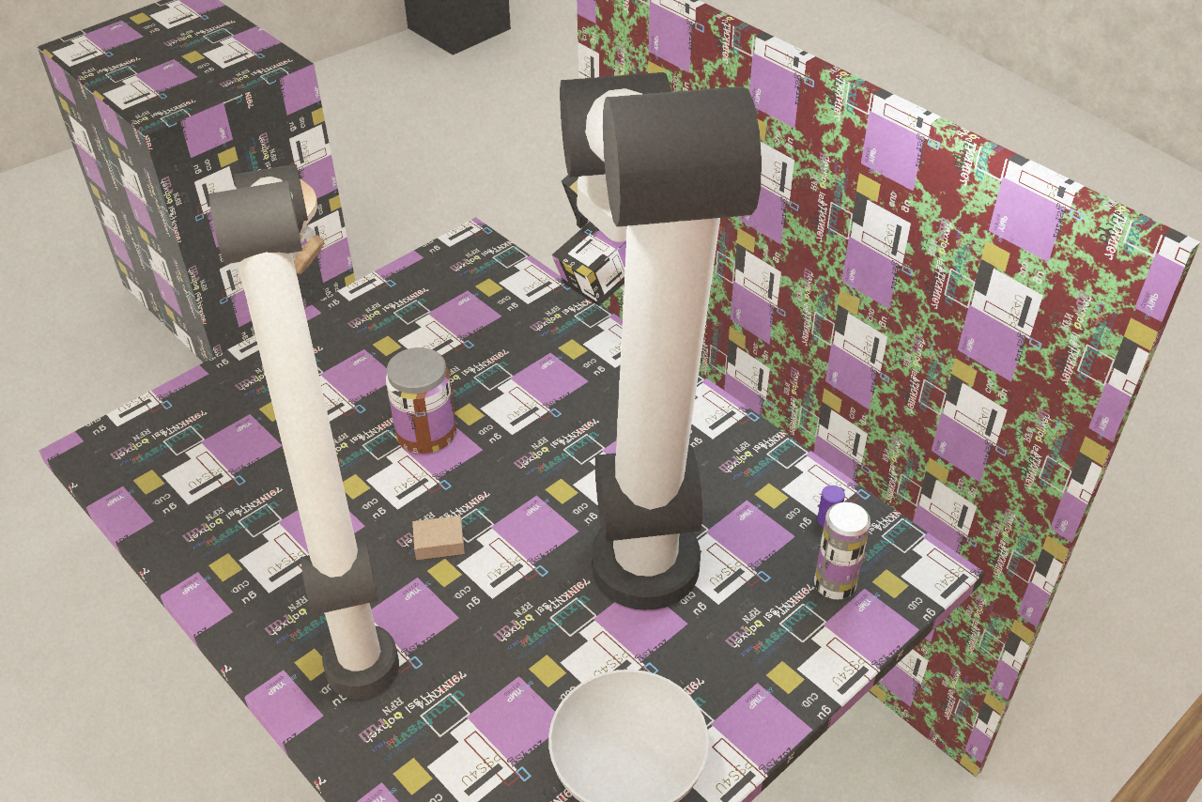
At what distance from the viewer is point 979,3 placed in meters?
4.040

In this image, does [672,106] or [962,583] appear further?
[962,583]

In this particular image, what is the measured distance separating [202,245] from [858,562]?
6.095 feet

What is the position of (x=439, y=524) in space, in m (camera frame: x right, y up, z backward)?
(-0.211, -0.161, -1.635)

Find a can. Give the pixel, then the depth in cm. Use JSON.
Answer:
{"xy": [841, 550], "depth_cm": 150.1}

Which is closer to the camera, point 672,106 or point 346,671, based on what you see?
point 672,106

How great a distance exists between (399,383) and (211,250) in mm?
1371

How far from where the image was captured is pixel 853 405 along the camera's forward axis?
2.041 metres

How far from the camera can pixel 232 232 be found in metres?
1.143

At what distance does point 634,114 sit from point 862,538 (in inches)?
27.29

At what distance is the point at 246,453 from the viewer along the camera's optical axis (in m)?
1.761

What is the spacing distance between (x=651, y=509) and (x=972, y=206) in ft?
1.990

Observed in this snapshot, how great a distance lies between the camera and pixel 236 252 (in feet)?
3.793

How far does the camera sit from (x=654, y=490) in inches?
56.04

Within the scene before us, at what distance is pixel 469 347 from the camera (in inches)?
75.27

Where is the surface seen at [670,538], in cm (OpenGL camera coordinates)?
(8.4, -16.7, -152.5)

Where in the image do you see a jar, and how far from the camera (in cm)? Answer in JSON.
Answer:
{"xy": [421, 400], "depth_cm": 167.6}

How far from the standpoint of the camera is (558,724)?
139.9 cm

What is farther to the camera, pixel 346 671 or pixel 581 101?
pixel 346 671
